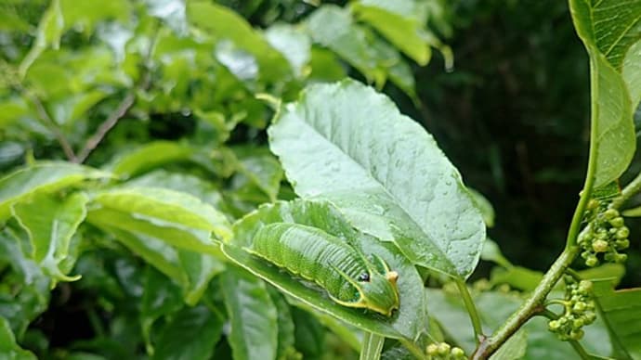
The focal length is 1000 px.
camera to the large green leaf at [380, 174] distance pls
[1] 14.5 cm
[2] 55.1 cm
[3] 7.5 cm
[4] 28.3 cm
4

